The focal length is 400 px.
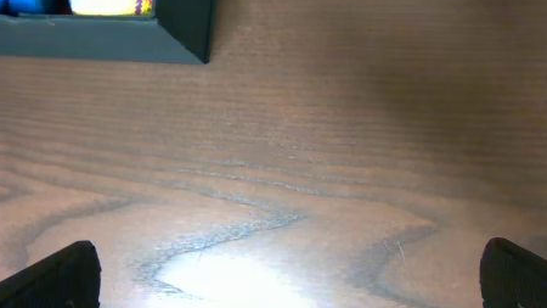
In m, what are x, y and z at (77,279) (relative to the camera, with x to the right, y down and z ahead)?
(-0.044, 0.028, 0.091)

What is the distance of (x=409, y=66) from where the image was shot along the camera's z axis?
0.249 metres

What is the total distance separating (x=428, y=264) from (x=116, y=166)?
21.1 centimetres

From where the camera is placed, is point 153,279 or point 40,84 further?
point 40,84

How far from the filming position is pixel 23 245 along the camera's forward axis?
10.97 inches

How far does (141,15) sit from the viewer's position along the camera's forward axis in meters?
0.191

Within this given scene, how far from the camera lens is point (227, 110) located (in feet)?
0.867

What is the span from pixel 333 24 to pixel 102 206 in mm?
198

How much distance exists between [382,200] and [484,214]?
0.199 ft

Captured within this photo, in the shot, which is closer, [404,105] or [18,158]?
[404,105]

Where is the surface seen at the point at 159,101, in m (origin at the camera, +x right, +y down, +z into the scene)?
(-0.078, -0.036, 0.272)

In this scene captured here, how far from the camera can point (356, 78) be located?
253mm

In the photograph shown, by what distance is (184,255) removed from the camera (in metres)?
0.261

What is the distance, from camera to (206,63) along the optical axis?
26.9 centimetres

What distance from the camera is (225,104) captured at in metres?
0.265

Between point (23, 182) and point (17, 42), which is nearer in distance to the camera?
point (17, 42)

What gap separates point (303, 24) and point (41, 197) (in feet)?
0.710

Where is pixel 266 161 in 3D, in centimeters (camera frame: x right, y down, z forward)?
(-0.4, 0.4, 25.8)

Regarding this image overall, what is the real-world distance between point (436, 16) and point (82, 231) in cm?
27.6

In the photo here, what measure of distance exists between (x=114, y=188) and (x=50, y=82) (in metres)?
0.094

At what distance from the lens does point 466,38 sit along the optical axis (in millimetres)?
244
